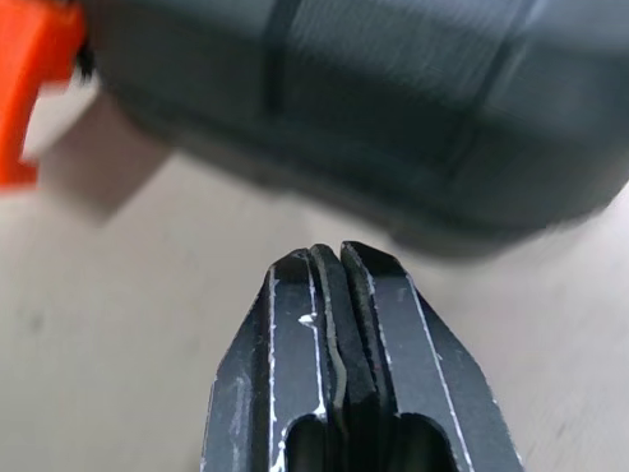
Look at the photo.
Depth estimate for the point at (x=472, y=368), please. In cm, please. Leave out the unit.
6.6
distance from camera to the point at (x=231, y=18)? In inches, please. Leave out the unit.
3.1
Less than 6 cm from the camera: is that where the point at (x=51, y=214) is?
no
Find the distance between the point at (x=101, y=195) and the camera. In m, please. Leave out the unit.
0.120
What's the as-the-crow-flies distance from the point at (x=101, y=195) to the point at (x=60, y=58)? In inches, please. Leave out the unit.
1.6
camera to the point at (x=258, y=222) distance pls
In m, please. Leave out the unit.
0.122
